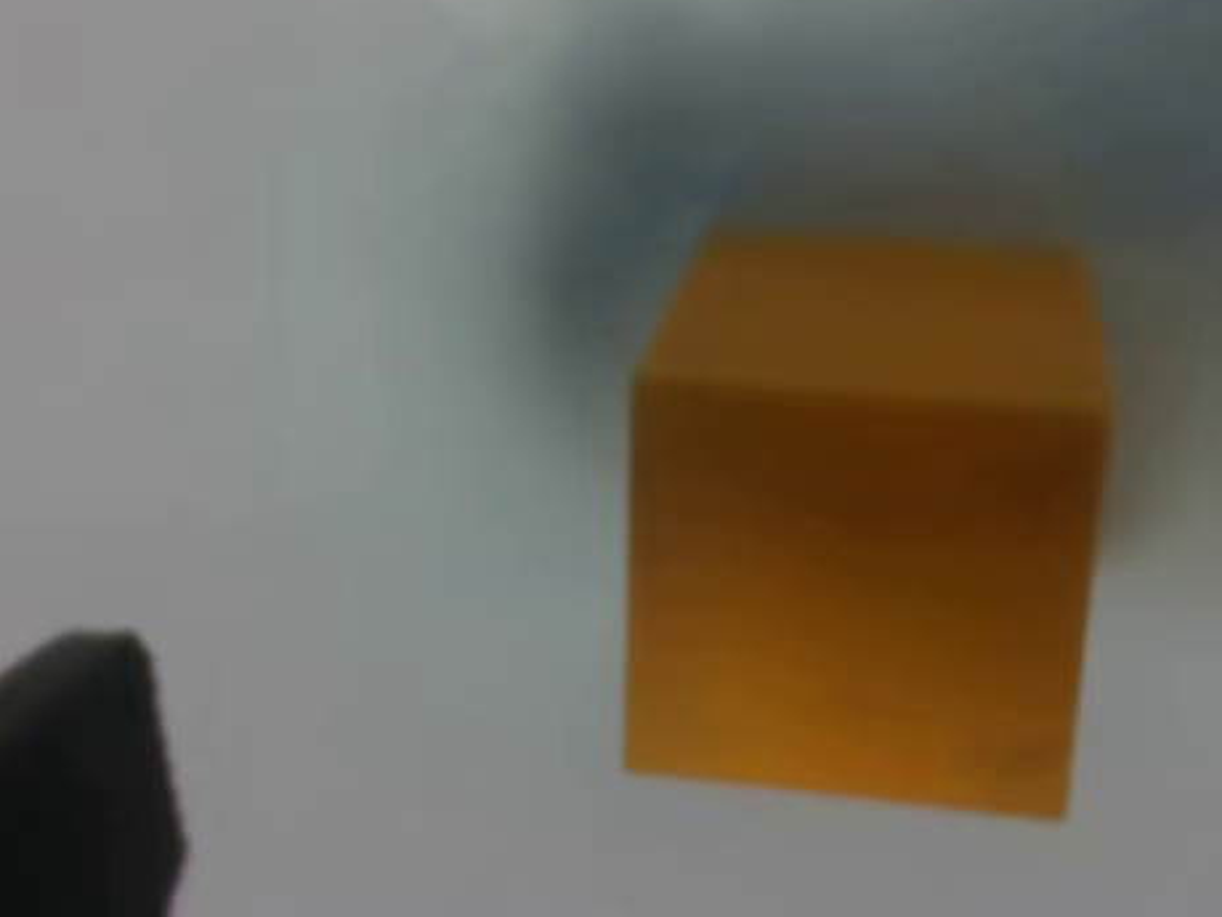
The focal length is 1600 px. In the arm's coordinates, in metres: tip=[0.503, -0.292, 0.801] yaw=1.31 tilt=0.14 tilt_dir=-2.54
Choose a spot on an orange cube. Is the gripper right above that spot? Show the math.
Orange cube: pixel (870, 522)
Going straight down, the gripper lands at: (834, 575)
Error right in the picture: about 0.004 m
Error up in the picture: about 0.005 m
Picture right, in the arm's axes = (cos(yaw), sin(yaw)) = (cos(1.31), sin(1.31)) = (0.258, 0.966)
Picture up, in the arm's axes = (-sin(yaw), cos(yaw)) = (-0.966, 0.258)
Move = error right * picture right + error up * picture up = 0.004 * (0.258, 0.966) + 0.005 * (-0.966, 0.258) = (-0.004, 0.005) m
New position = tip + move = (0.503, -0.292) + (-0.004, 0.005) = (0.499, -0.287) m
Distance to move = sqrt((-0.004)^2 + 0.005^2) = 0.006 m
Lined up (within 0.02 m)? 0.006 < 0.02, so yes
